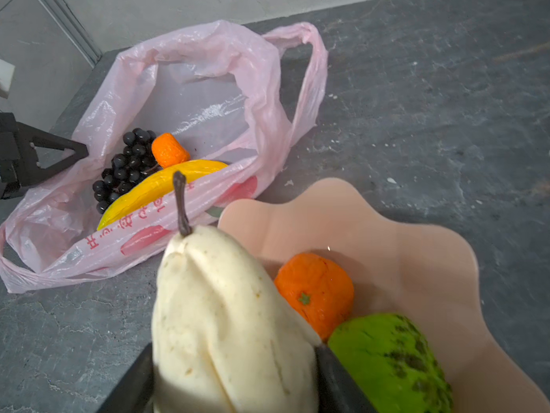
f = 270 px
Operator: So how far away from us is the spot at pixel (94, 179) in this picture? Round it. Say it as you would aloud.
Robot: fourteen inches
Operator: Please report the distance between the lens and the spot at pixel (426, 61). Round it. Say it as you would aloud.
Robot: fifteen inches
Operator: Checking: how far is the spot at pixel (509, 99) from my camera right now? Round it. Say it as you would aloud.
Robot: thirteen inches
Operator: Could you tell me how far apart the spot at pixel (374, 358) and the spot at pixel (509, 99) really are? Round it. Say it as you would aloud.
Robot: twelve inches
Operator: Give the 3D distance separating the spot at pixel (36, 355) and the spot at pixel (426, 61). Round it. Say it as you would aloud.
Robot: twenty-four inches
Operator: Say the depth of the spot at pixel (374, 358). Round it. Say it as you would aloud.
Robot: six inches
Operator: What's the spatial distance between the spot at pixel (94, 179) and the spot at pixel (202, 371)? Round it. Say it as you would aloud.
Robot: fifteen inches
